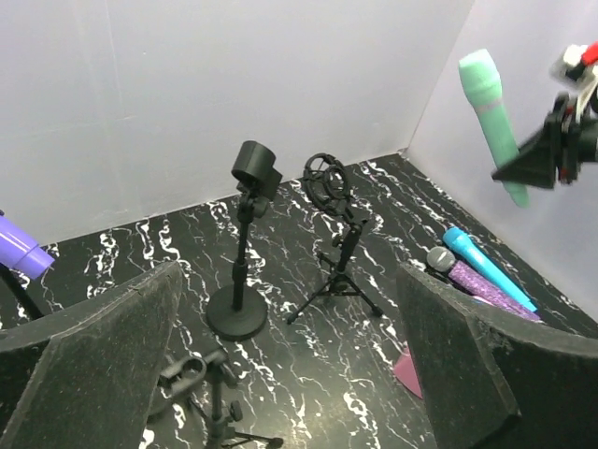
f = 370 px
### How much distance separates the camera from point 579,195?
30 in

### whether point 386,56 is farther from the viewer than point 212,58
Yes

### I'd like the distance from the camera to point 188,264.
28 in

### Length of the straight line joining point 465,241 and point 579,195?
9 in

